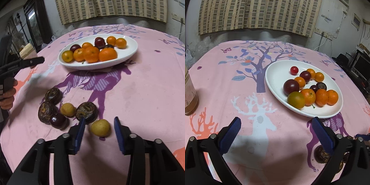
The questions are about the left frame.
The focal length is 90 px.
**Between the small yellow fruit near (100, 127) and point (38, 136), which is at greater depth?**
point (38, 136)

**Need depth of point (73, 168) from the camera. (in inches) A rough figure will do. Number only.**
4

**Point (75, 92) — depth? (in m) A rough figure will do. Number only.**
0.18

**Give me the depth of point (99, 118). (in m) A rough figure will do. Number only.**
0.14

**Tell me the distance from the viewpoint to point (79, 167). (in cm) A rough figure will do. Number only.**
9

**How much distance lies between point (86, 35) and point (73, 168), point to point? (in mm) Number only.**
559

